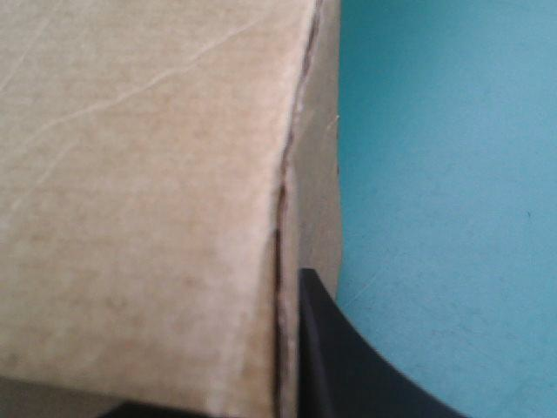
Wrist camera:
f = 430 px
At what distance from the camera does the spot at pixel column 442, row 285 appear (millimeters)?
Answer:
About 226mm from the camera.
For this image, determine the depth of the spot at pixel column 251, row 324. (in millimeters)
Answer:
The camera is 72mm from the spot at pixel column 251, row 324.
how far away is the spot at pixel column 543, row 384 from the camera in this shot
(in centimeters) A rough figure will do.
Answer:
It's about 20cm away.
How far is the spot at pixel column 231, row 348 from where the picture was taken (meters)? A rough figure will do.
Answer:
I'd estimate 0.07m.
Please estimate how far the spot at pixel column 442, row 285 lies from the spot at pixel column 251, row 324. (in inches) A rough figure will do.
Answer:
Around 7in, point to point.
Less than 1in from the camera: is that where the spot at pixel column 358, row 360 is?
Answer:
nope
